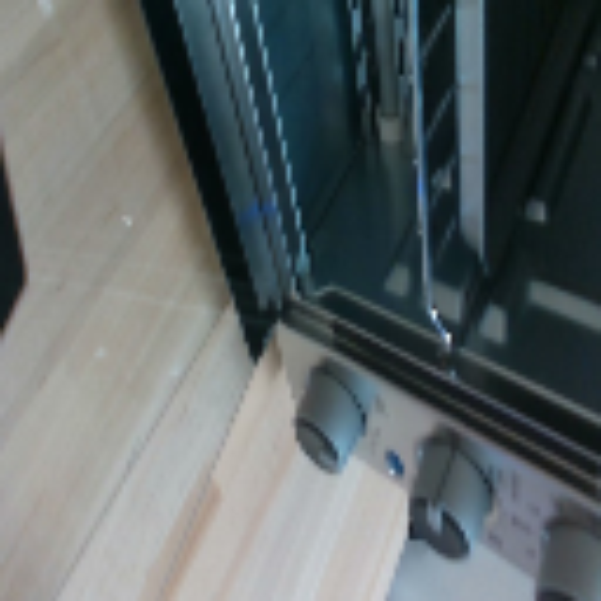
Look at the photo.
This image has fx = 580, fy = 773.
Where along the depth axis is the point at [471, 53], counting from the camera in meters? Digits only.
0.202
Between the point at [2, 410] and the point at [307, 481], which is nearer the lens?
point at [2, 410]
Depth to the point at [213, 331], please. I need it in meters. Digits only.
0.293
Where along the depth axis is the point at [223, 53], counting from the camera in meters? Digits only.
0.224
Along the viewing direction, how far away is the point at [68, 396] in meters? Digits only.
0.228
